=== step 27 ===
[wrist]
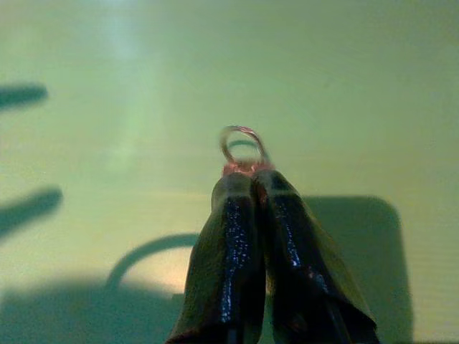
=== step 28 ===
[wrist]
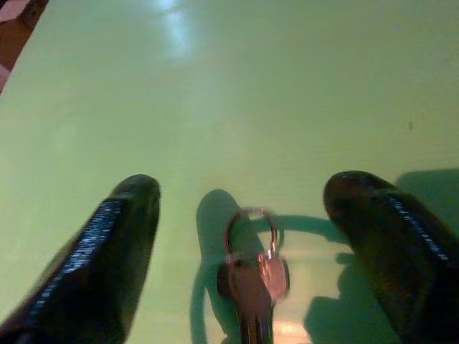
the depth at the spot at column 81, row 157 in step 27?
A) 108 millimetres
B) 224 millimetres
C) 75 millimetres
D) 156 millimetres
D)
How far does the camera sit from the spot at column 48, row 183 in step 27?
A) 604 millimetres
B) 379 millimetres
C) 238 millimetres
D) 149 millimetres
D)
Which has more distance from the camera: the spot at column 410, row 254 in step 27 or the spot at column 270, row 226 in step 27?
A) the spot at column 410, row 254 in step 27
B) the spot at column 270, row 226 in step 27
A)
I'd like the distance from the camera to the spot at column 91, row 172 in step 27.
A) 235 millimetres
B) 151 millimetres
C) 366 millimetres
B)
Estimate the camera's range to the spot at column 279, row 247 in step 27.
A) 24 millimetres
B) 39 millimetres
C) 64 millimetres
C)
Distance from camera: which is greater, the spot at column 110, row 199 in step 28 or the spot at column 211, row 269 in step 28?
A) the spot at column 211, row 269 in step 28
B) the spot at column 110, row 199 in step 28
A)
